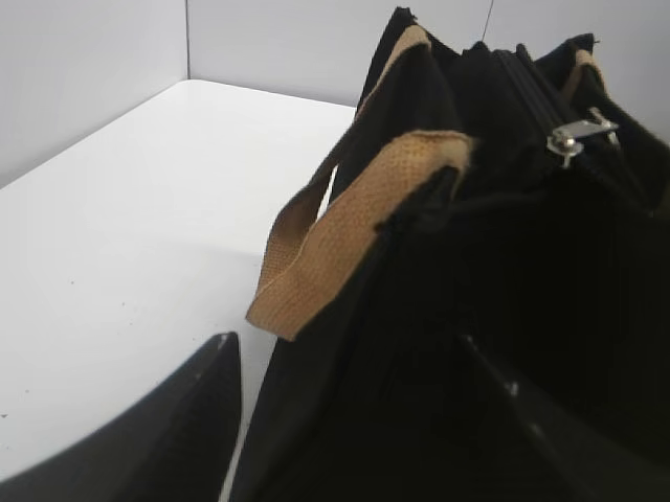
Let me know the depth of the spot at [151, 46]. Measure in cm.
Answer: Somewhere near 57.7cm.
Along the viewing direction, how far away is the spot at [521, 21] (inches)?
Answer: I'd say 23.7in.
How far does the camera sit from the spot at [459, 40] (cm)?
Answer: It's 62.3cm away.
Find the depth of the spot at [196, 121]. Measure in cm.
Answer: Close to 57.3cm.
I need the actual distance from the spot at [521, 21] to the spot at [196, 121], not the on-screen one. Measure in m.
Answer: I'd say 0.391m.
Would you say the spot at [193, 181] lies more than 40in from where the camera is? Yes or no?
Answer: no
